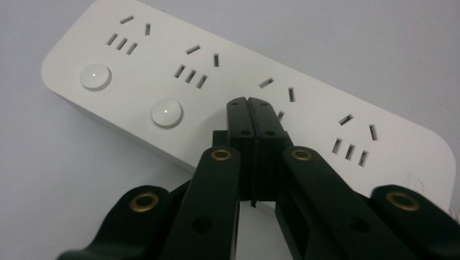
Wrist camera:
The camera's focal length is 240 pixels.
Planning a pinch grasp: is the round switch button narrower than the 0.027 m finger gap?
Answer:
yes
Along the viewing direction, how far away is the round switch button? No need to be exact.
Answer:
0.11 m
